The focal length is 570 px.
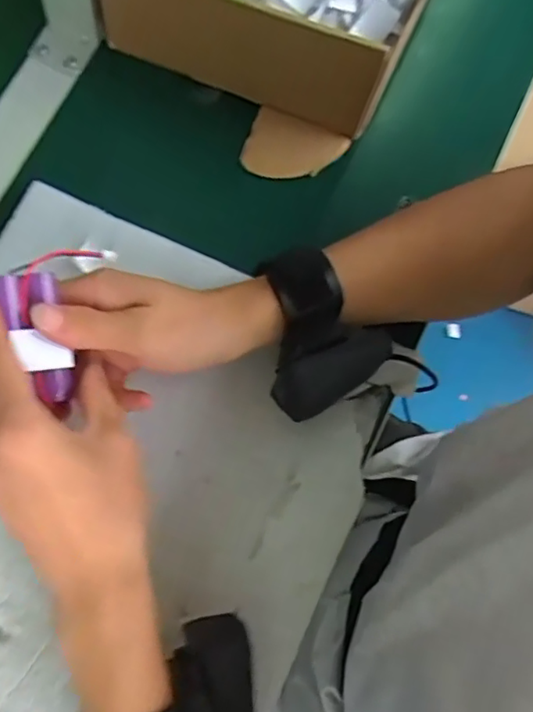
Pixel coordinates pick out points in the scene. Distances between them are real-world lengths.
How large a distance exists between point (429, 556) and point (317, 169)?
0.263 m

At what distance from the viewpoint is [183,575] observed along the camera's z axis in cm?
31.2

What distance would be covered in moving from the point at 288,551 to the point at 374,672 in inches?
3.18

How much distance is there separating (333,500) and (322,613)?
116mm

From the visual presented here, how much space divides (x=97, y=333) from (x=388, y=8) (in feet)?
0.912

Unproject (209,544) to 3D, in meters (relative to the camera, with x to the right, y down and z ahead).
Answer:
(-0.034, 0.112, 0.322)

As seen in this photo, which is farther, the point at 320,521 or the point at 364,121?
the point at 364,121

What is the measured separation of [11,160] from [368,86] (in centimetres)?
24.3

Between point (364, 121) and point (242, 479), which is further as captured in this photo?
point (364, 121)

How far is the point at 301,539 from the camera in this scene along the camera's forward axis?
1.094 feet

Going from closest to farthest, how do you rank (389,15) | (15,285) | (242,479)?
(15,285), (242,479), (389,15)

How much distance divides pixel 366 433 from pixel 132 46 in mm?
319

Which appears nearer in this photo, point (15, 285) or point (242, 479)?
point (15, 285)

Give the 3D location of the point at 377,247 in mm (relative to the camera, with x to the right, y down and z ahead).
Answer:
(57, -56, 338)

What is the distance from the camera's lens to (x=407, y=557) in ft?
1.111

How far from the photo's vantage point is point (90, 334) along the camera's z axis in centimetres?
27.3

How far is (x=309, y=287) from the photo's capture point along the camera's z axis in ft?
1.058

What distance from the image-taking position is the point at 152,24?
15.98 inches

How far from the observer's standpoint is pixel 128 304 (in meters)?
0.283

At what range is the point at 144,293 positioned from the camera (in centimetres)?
28.8

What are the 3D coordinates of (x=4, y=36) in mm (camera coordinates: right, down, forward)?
(-276, -326, 596)

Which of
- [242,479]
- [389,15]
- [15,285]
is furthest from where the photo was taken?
[389,15]

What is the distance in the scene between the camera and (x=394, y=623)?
321 millimetres
